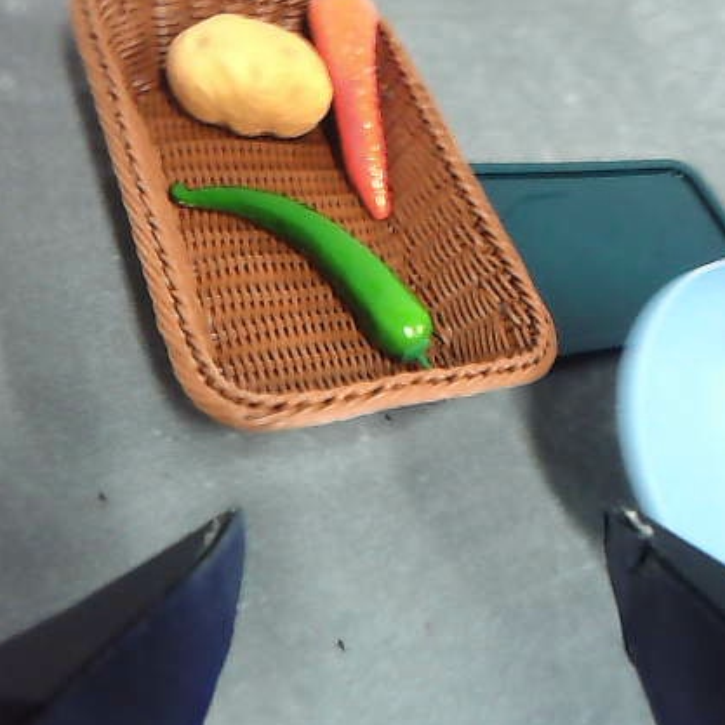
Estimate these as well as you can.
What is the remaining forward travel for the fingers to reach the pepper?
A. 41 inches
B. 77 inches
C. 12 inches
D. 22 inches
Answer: C. 12 inches
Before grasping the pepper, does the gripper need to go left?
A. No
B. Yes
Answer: B. Yes
